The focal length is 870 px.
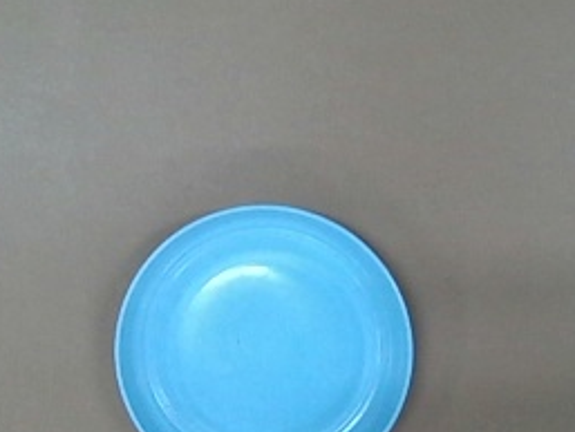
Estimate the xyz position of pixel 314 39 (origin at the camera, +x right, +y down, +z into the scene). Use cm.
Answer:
(1.8, -11.6, 59.6)

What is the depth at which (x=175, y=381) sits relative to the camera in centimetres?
59.6

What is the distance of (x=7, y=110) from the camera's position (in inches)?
23.56

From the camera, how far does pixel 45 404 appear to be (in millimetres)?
602

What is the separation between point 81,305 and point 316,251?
167 mm

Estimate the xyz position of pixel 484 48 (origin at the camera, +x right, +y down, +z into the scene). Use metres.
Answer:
(0.132, -0.111, 0.596)

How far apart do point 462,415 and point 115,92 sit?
1.070 ft

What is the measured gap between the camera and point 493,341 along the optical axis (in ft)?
1.967

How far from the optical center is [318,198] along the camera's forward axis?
59.9 cm

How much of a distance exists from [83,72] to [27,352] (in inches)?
7.70

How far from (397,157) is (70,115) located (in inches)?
8.76

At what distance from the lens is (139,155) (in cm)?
59.9

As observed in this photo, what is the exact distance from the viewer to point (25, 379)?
60.2 centimetres

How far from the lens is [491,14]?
23.43 inches

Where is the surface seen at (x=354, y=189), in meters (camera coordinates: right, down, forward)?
(0.046, -0.017, 0.598)

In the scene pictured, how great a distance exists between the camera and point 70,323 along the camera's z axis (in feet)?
1.973

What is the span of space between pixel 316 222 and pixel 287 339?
8.5cm

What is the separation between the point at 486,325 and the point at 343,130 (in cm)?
16.7
